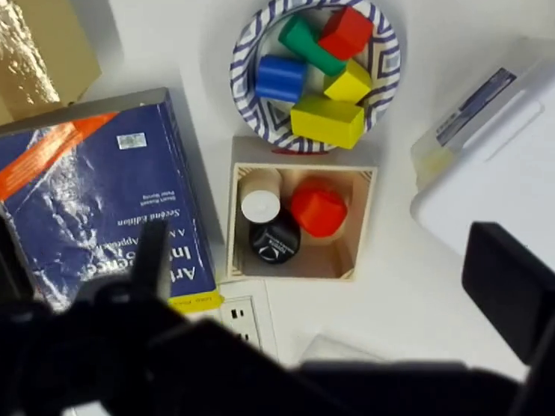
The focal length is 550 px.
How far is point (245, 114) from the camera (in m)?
0.510
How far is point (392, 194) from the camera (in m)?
0.587
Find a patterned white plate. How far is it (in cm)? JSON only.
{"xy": [244, 75], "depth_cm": 49.6}
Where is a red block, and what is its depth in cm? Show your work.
Pixel: (348, 33)
Endpoints: (328, 21), (365, 48)
Apparent size = sqrt((365 - 328)^2 + (48 - 21)^2) = 46 px
Physical size ≈ 4.1 cm
Distance from the camera = focal length * physical size / apparent size = 550 * 4.1 / 46 = 49.0 cm
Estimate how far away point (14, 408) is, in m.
0.084
